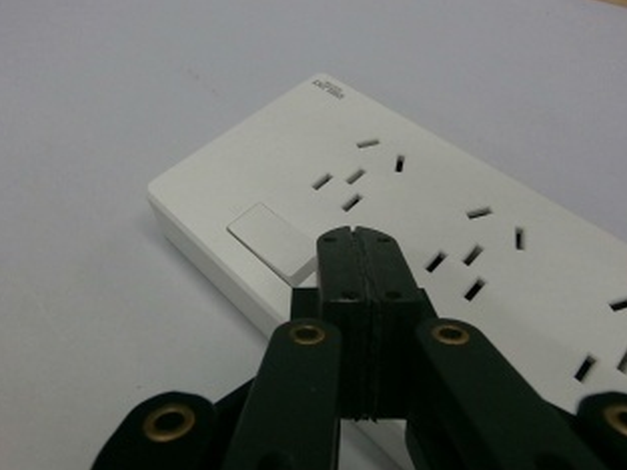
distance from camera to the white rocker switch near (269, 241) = 127 millimeters.
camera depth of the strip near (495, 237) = 125 millimeters.
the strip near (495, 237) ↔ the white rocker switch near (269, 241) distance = 65 millimeters.
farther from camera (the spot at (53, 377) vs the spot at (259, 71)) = The spot at (259, 71).
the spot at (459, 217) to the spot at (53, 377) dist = 131 millimeters.
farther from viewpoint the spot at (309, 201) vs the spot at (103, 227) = The spot at (103, 227).
